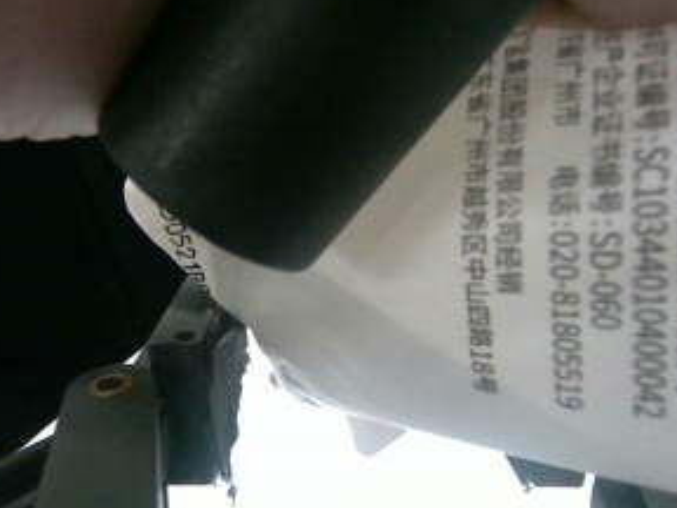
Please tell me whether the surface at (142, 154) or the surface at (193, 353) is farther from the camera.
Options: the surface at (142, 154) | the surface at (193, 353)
the surface at (193, 353)
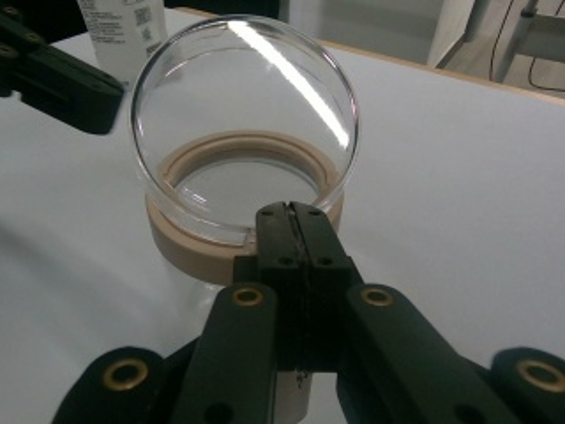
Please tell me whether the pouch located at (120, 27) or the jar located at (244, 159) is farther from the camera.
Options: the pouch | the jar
the pouch
